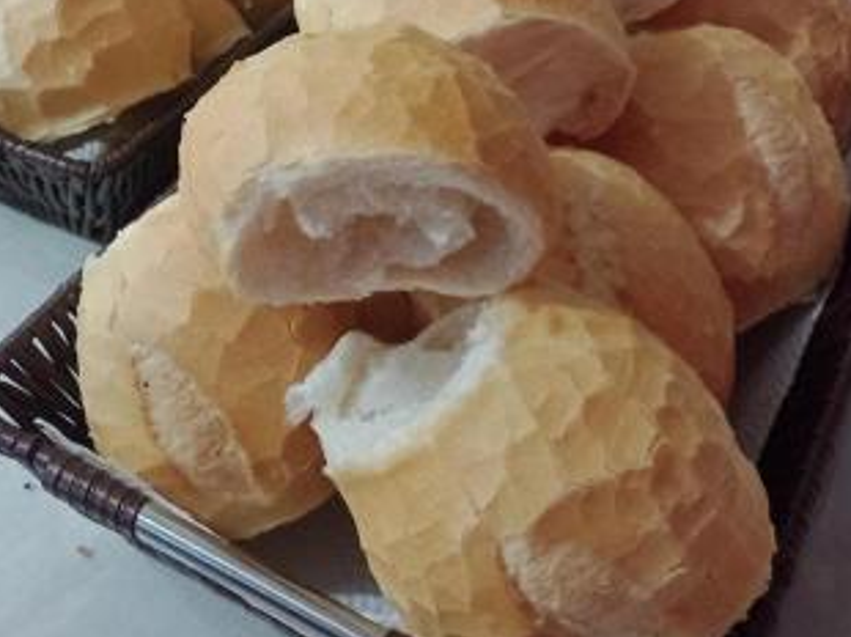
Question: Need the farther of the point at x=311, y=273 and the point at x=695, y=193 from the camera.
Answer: Probably the point at x=695, y=193.

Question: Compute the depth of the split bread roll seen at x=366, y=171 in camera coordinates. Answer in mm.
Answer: 410 millimeters, roughly.

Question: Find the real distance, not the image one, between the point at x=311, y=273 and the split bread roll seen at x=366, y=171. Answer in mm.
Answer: ~33 millimeters

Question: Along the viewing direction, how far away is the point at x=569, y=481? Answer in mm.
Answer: The camera is 404 millimeters from the point at x=569, y=481.

